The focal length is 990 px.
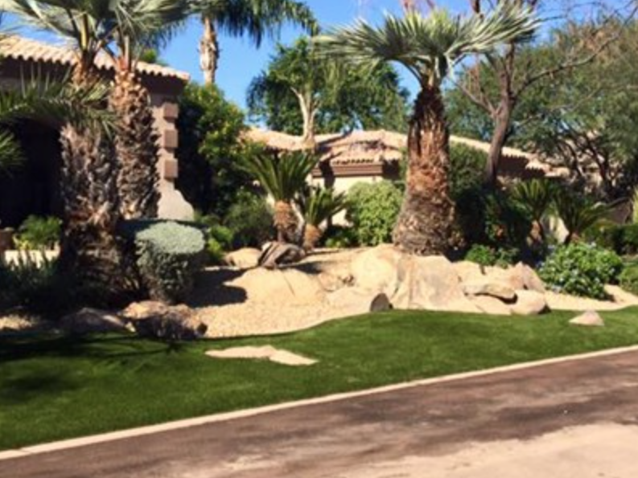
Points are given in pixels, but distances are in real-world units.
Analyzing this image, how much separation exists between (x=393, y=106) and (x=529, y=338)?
39905mm

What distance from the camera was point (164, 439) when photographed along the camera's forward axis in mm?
9124

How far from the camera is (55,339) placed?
1331 centimetres

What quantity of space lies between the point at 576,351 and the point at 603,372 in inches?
69.6

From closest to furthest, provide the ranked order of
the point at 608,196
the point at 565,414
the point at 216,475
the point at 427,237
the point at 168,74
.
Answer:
the point at 216,475 → the point at 565,414 → the point at 427,237 → the point at 168,74 → the point at 608,196

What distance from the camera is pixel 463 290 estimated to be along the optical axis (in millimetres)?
17813

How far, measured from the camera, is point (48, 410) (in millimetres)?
10002

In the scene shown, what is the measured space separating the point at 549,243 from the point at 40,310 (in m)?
13.1

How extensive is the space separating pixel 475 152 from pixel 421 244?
1094 cm

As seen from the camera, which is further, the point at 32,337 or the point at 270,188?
the point at 270,188

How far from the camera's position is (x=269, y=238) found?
2578cm

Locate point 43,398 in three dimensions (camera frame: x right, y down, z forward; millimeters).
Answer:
(-2815, 1639, 10447)

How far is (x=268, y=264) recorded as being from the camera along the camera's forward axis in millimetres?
19439

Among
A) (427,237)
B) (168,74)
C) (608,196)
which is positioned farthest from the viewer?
(608,196)

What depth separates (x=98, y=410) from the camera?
33.0 feet

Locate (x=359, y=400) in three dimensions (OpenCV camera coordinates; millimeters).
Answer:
(445, 1768, 10824)

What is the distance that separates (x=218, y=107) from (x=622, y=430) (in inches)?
945

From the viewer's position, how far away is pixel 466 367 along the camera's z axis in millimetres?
12828

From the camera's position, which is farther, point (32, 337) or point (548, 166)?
point (548, 166)

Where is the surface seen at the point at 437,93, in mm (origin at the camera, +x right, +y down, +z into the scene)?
(2421, -2975, 20110)

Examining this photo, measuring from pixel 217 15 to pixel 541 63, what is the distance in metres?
16.0

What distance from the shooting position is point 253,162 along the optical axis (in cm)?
2144

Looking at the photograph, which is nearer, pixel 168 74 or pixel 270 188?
pixel 270 188
